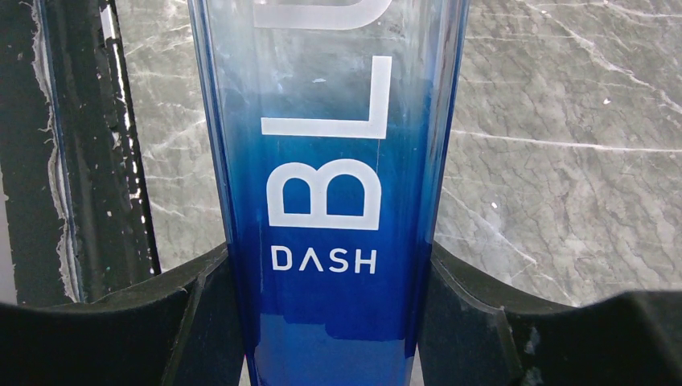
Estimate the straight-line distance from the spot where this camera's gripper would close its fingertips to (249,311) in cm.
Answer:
5.2

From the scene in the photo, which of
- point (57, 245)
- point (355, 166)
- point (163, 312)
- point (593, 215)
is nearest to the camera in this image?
point (163, 312)

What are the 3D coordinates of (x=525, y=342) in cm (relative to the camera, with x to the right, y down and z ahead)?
(2.5, 2.1, 4.9)

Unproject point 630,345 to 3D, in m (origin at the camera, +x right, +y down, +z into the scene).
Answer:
(0.028, 0.015, 0.034)

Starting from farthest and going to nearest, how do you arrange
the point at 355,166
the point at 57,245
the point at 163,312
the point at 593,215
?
the point at 57,245, the point at 593,215, the point at 355,166, the point at 163,312

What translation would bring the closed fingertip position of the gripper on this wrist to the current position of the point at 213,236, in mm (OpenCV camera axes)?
(-96, 15, 114)

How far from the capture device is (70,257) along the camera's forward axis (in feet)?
0.892

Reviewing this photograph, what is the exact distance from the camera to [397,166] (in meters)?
0.089

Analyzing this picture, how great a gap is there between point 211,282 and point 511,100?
0.782 ft

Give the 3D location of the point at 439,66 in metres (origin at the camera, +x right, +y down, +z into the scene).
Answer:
(0.022, -0.029, 0.081)

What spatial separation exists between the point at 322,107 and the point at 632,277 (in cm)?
25.2

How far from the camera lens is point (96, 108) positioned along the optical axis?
28.8 cm

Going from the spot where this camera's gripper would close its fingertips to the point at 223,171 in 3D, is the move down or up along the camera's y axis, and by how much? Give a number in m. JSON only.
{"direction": "up", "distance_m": 0.024}

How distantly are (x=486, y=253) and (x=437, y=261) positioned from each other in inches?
6.12

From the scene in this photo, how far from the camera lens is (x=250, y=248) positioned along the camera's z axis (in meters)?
0.098

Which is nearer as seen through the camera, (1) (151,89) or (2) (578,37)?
(2) (578,37)

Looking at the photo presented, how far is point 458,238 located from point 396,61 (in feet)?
0.610

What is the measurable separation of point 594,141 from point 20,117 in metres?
0.452

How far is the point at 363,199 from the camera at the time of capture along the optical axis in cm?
9.2

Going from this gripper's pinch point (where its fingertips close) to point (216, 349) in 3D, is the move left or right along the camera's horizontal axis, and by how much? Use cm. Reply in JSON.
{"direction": "left", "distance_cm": 3.0}

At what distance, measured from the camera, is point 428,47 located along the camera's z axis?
79 mm

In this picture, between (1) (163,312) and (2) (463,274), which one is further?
(2) (463,274)

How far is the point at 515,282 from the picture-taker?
0.768ft

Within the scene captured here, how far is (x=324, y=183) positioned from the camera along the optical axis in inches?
3.56

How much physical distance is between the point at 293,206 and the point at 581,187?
0.744 feet

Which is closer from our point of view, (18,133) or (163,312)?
(163,312)

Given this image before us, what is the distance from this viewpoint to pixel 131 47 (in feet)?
0.963
